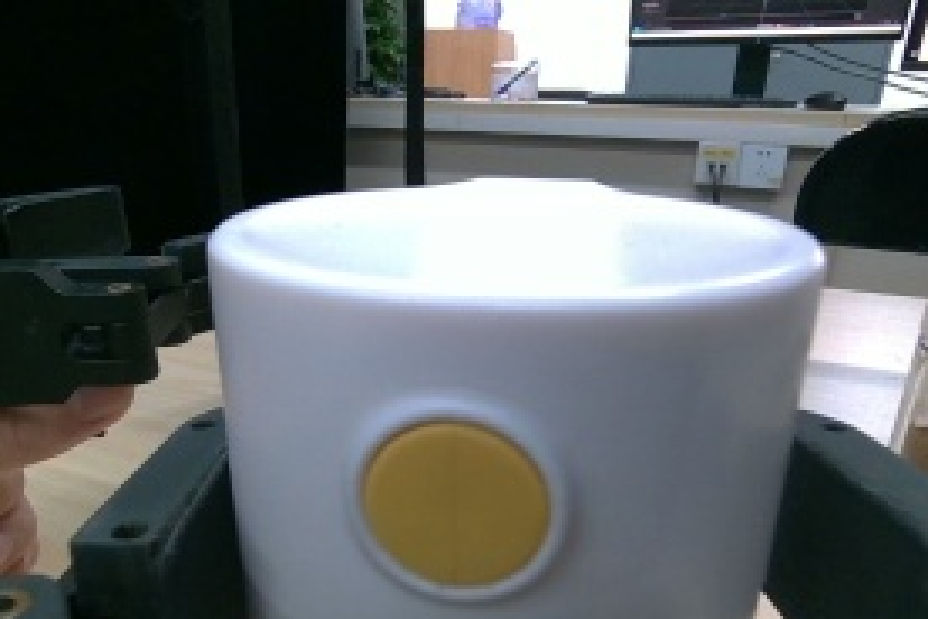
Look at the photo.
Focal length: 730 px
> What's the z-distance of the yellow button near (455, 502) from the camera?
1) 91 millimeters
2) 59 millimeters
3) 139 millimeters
2
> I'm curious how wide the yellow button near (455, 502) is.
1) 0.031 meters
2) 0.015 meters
2
